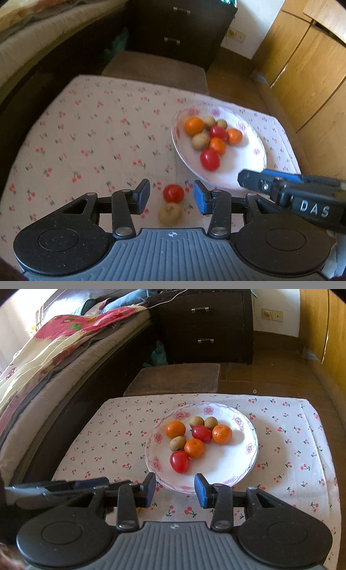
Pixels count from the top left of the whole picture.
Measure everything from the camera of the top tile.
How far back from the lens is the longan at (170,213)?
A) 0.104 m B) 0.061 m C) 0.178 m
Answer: C) 0.178 m
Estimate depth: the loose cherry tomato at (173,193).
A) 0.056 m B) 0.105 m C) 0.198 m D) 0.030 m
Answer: C) 0.198 m
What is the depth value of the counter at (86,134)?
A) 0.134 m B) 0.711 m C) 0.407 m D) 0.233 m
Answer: D) 0.233 m
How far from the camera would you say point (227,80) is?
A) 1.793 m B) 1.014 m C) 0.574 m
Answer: B) 1.014 m
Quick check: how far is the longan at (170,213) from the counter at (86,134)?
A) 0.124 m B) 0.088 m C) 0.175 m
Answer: C) 0.175 m
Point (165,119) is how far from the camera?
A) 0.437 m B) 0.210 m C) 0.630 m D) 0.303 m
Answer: D) 0.303 m
